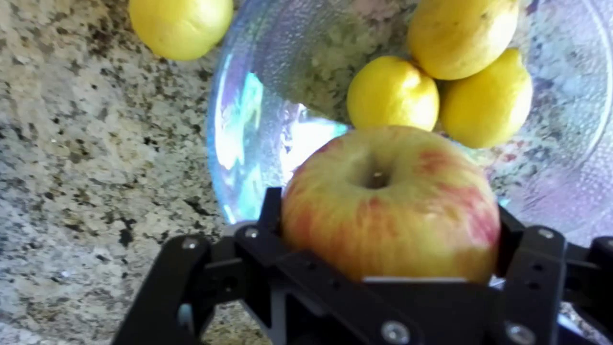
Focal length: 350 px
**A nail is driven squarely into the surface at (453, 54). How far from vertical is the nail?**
approximately 27 deg

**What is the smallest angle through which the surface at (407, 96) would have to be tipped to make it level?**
approximately 20 deg

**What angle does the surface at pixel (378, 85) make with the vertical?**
approximately 49 deg

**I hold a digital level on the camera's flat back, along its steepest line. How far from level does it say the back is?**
approximately 28 deg

